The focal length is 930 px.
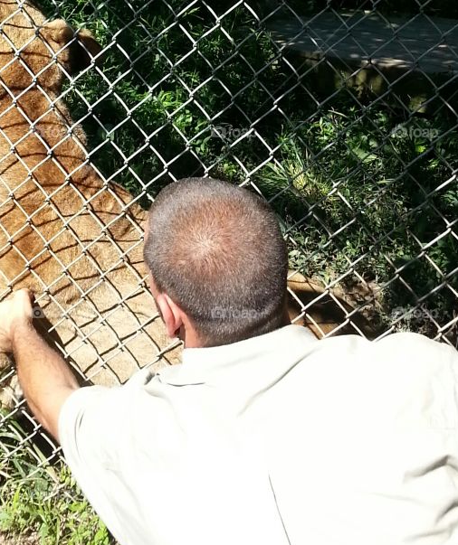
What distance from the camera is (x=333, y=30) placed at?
8778 mm

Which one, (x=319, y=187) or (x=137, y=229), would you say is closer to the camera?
(x=137, y=229)

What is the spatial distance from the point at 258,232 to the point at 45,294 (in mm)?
1773

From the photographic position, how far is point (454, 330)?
5066 mm

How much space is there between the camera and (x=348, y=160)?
6069 mm

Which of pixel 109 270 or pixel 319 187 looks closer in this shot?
pixel 109 270

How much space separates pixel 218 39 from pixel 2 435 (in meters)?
4.47

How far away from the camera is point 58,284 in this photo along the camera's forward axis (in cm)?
361

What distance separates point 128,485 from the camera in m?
1.98

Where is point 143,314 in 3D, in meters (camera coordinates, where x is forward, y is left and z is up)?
(3.58, 0.33, -0.16)

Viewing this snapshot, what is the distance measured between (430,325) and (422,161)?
4.11 feet

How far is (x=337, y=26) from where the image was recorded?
8.99m

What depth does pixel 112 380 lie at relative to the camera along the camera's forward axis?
11.5 feet

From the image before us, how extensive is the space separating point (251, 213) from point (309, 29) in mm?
6802

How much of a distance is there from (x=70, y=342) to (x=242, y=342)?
5.70ft

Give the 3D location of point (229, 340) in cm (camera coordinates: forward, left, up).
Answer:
(199, 0, -14)

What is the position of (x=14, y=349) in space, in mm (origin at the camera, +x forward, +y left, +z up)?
(2900, 669, -238)

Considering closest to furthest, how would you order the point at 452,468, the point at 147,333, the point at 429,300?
1. the point at 452,468
2. the point at 147,333
3. the point at 429,300

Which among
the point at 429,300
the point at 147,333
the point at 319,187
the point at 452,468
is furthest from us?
the point at 319,187

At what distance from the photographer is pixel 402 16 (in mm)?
9799

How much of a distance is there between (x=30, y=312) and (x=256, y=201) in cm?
118

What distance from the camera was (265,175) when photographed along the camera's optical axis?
249 inches

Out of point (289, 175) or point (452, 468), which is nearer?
point (452, 468)
